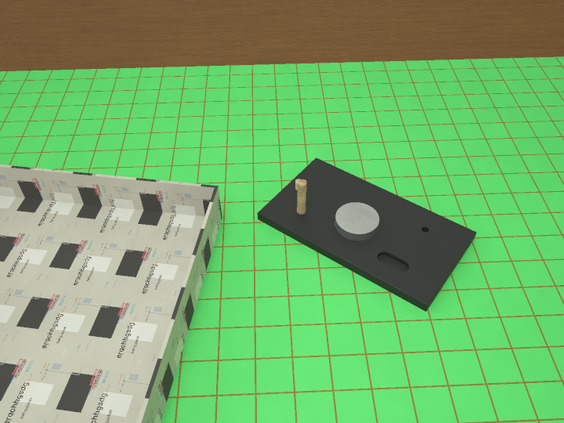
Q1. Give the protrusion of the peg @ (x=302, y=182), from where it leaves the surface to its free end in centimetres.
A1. 3.3cm

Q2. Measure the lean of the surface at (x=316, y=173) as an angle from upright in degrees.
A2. 90°

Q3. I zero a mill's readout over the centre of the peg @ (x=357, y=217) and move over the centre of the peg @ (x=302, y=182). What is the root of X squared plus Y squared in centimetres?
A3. 4.8cm

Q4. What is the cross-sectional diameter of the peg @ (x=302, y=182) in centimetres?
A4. 0.7cm

